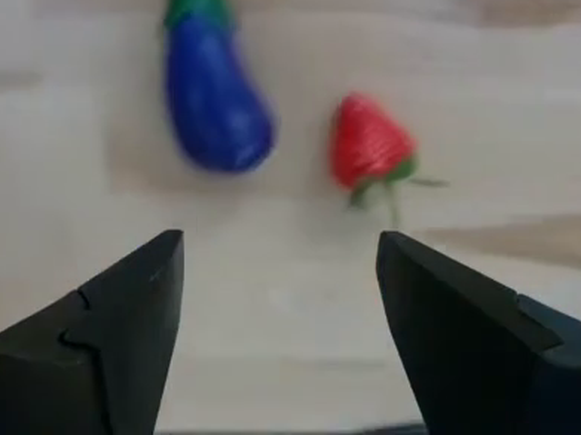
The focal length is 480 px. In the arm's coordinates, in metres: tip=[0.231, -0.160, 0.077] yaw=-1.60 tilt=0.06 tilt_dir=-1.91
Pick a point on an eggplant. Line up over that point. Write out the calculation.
Eggplant: at (222, 120)
Going straight down, the gripper lands at: (266, 157)
Error right in the picture ≈ -0.015 m
Error up in the picture ≈ 0.016 m
Picture right, in the arm's axes = (cos(yaw), sin(yaw)) = (cos(-1.60), sin(-1.60)) = (-0.029, -1.000)
Picture up, in the arm's axes = (-sin(yaw), cos(yaw)) = (1.000, -0.029)
Move = error right × picture right + error up × picture up = -0.015 × (-0.029, -1.000) + 0.016 × (1.000, -0.029) = (0.016, 0.015) m
New position = tip + move = (0.231, -0.160) + (0.016, 0.015) = (0.247, -0.145) m
Distance to move = √(0.016² + 0.015²) = 0.022 m
Lined up before moving (within 0.02 m)? 0.022 ≥ 0.02, so no
